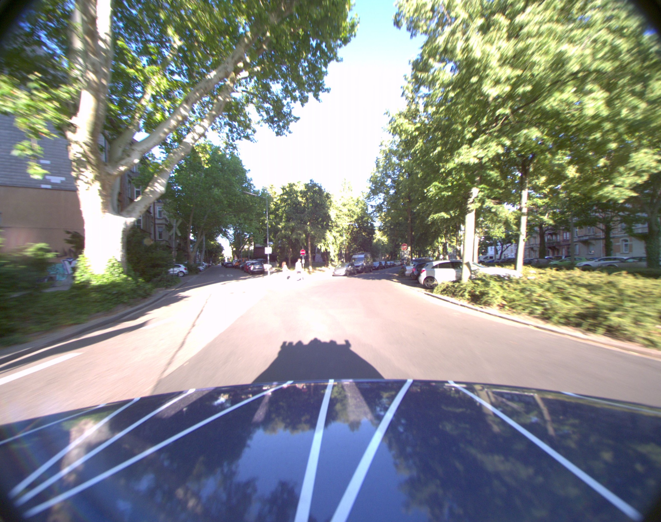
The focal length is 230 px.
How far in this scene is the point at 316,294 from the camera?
11249mm

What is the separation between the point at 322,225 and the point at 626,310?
2932cm

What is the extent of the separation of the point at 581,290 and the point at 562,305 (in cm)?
81

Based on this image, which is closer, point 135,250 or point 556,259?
point 135,250

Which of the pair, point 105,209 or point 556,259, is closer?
point 105,209

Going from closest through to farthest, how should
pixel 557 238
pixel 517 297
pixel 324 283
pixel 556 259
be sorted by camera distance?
pixel 517 297 < pixel 324 283 < pixel 556 259 < pixel 557 238

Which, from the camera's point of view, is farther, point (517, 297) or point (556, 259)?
point (556, 259)

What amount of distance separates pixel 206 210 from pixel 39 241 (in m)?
15.3

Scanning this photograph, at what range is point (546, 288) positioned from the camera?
20.8 ft

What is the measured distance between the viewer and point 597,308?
16.1ft

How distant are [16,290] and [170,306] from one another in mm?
4807

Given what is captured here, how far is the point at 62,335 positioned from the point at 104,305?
6.80ft

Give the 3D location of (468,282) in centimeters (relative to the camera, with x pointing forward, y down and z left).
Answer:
(842, 69, -497)

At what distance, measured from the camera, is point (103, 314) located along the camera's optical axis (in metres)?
6.97

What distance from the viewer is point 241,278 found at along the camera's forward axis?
23731mm

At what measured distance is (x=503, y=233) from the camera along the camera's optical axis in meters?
49.6

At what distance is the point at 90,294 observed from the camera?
7.70 m

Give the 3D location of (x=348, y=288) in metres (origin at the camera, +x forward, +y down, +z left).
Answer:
(12.91, 1.37, -0.91)

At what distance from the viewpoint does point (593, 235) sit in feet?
145

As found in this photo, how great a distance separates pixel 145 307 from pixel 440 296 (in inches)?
448

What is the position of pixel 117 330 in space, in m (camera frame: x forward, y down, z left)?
(6.09, 1.75, 5.63)

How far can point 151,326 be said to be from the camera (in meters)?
6.26

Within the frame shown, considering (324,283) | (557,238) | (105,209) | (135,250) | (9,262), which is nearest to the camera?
(9,262)
